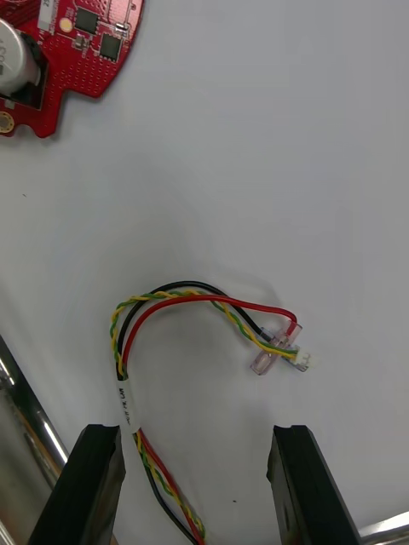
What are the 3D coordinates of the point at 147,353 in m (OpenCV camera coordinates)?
(-0.019, 0.031, 0.126)

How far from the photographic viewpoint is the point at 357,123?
4.26 inches

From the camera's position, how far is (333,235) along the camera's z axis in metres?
0.12

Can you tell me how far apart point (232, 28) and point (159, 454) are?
0.510 feet

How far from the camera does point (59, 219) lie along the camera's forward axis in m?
0.11

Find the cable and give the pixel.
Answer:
(170, 295)

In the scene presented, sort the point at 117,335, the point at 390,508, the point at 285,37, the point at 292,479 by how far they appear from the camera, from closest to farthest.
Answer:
the point at 292,479 < the point at 285,37 < the point at 117,335 < the point at 390,508

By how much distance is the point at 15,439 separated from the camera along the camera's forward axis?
12.1 cm

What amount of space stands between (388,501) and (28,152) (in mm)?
200

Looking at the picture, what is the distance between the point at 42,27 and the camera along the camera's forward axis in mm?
95

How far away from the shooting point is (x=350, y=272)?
0.12 metres

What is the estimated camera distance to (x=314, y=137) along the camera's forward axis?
0.357 ft

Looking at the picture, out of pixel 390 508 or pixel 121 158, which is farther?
pixel 390 508

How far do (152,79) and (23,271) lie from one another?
0.08 meters

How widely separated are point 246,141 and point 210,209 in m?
0.02

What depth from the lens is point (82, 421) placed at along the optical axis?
13.4 cm

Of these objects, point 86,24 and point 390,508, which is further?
point 390,508

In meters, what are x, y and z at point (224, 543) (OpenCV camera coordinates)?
(0.012, 0.122, 0.150)
